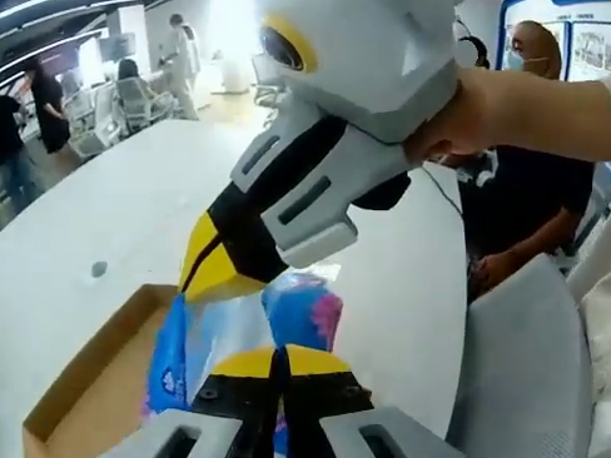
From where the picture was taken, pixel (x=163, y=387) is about 10 centimetres away.
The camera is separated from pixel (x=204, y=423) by 5 centimetres.
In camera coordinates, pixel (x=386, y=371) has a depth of 28 centimetres.
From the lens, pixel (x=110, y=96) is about 174 centimetres away.
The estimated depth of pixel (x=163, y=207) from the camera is 51 centimetres.
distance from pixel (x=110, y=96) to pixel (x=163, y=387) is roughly 272 centimetres
